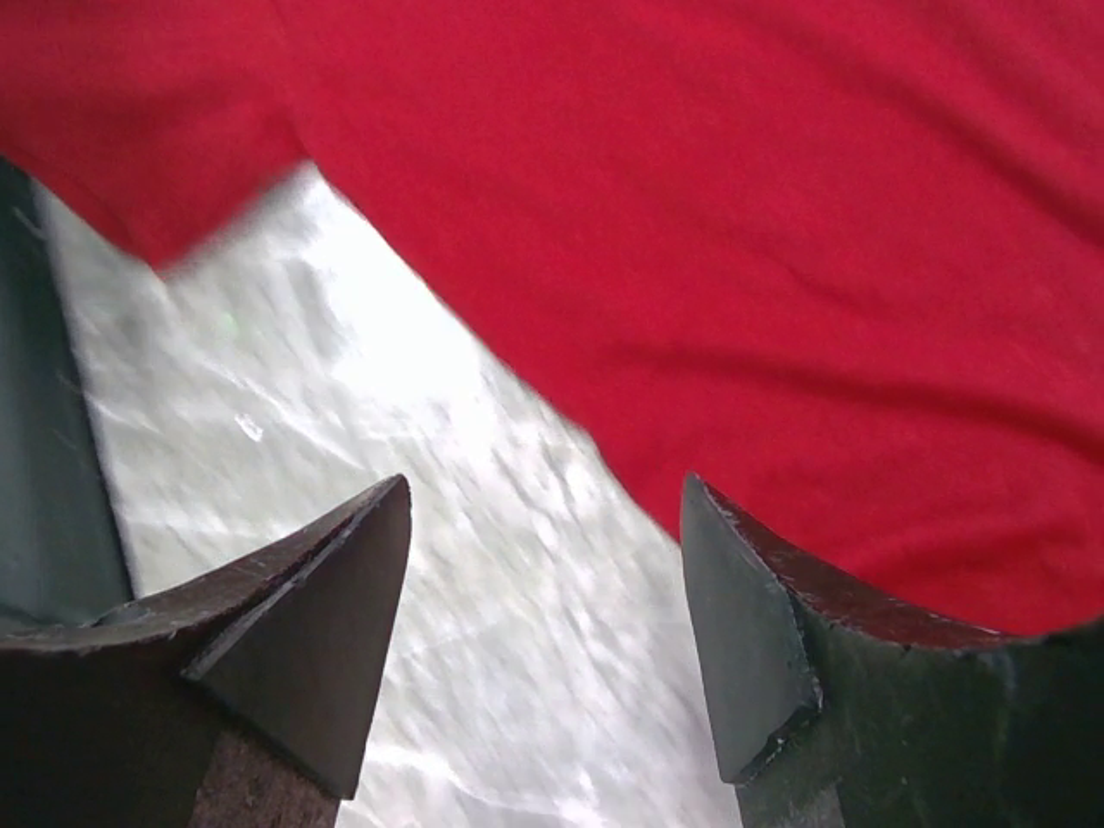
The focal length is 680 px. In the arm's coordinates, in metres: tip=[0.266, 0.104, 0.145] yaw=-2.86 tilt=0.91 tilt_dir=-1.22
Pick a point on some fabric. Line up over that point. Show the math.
Fabric: at (784, 240)
Where the gripper would land: (585, 466)
Gap right in the image: about 0.082 m
Gap up in the image: about 0.094 m
Image right, in the arm's axes = (cos(yaw), sin(yaw)) = (cos(-2.86), sin(-2.86)) = (-0.961, -0.278)
Image up, in the arm's axes = (-sin(yaw), cos(yaw)) = (0.278, -0.961)
Move = gap right * image right + gap up * image up = 0.082 * (-0.961, -0.278) + 0.094 * (0.278, -0.961) = (-0.053, -0.113) m
Target = tip + move = (0.266, 0.104) + (-0.053, -0.113) = (0.213, -0.009) m
Distance to move = sqrt((-0.053)^2 + (-0.113)^2) = 0.125 m
Lined up before the move (within 0.02 m)? 0.125 >= 0.02, so no
